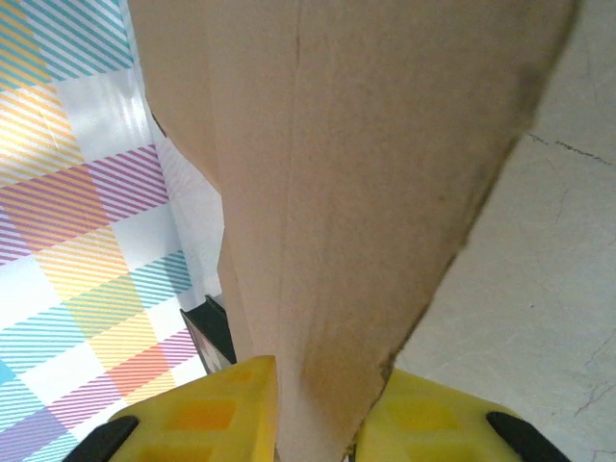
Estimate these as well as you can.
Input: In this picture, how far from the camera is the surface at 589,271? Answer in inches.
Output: 4.8
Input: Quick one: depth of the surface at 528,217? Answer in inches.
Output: 5.1
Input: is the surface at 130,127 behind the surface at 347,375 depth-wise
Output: yes
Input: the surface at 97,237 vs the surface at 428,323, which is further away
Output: surface at 97,237
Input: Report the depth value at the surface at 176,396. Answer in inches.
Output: 2.8
